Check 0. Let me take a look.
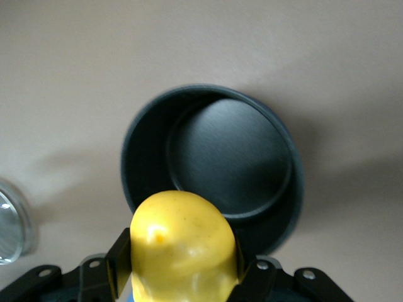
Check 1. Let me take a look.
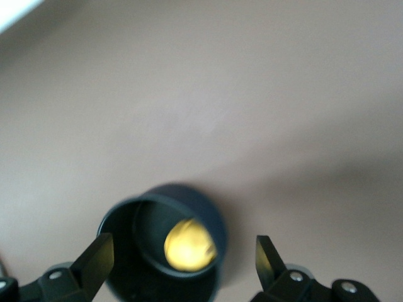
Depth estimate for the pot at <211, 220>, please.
31.7 cm.
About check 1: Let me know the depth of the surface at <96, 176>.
41.5 cm.
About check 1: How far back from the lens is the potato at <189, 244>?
31.5 cm.
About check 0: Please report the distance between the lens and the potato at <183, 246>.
12.6 cm.
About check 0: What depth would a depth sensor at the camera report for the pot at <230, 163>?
28.0 cm.
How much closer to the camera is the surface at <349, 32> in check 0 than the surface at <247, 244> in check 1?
13.2 cm.
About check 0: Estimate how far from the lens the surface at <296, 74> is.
24.8 cm.
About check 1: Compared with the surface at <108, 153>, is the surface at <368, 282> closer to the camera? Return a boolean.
True
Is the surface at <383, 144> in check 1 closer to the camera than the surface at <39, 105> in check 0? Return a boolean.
True
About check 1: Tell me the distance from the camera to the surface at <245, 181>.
34.6 cm.
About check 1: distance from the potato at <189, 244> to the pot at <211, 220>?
4.1 cm.
